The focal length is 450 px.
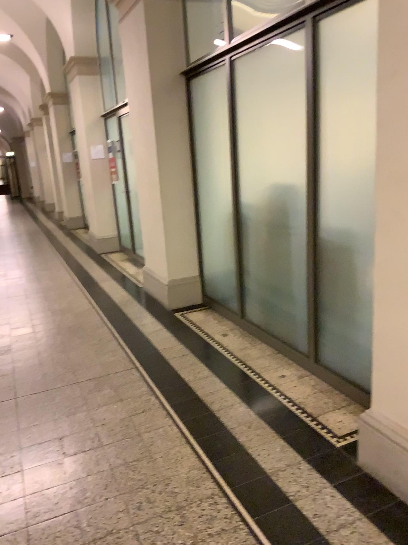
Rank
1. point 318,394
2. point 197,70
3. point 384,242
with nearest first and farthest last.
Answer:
point 384,242 < point 318,394 < point 197,70

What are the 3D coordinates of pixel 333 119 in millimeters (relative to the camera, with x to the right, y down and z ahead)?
(713, -803, 2469)

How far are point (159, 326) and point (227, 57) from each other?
2272 millimetres

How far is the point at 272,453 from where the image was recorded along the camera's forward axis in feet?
7.29

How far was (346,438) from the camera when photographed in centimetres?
229

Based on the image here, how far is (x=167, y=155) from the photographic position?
425 cm

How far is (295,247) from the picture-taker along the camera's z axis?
2.94m

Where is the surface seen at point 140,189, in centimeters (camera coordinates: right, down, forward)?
(-62, -76, 450)

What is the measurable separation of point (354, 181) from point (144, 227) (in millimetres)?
2627

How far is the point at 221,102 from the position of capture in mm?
3580

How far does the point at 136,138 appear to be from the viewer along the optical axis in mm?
4344

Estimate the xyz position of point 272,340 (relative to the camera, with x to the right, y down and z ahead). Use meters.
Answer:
(0.53, 0.57, 3.48)

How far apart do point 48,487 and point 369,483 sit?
145 centimetres

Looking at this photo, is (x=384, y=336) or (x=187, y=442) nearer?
(x=384, y=336)

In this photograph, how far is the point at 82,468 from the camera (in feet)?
7.22

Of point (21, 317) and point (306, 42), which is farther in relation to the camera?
point (21, 317)

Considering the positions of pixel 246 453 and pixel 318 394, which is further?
pixel 318 394

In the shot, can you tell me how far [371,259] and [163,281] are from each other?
2.83m

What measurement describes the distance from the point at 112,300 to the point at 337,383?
2.79 meters

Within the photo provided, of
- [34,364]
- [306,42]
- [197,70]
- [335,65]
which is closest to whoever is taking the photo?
[335,65]

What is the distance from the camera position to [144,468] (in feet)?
7.15

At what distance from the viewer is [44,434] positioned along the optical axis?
250cm

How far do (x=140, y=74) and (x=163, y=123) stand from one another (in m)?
0.47
